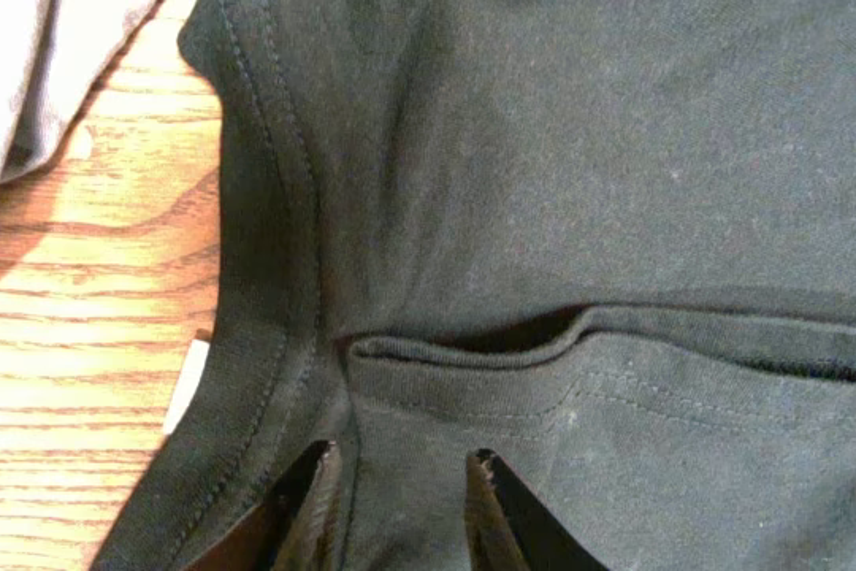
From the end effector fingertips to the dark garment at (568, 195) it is 7.4 centimeters.
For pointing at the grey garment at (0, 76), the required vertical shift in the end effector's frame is up.
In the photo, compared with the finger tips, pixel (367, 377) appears higher.
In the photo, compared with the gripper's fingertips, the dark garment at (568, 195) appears higher.
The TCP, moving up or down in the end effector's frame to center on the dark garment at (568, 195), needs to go 3.7 centimeters up.
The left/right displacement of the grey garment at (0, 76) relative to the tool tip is 7.3 centimeters to the left.
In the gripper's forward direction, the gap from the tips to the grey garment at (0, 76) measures 3.0 centimeters.
